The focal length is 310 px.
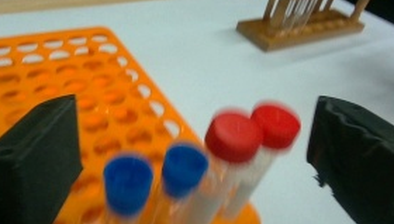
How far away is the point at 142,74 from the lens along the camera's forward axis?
26.0cm

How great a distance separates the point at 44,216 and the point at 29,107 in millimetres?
156

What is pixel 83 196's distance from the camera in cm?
16.5

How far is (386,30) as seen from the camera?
23.41 inches

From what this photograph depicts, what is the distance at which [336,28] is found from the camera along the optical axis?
1.701 ft

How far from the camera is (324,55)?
18.37 inches

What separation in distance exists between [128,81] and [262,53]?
23.7cm

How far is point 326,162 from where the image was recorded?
0.301ft

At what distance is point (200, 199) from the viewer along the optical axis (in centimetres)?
13.8

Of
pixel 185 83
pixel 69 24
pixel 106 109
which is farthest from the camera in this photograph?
pixel 69 24

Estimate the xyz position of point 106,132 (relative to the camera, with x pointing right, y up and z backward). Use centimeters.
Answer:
(-6.1, -1.4, -20.1)

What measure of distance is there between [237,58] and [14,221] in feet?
1.212

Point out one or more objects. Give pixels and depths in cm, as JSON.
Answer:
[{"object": "capped tubes", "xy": [204, 166], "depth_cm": 11.2}]

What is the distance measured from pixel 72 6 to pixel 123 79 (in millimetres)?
292

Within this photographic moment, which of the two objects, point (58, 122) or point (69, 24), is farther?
point (69, 24)

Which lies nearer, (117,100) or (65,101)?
(65,101)

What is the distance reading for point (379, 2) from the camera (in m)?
1.084

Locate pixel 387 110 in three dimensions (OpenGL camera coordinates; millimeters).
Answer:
(226, 2, -388)
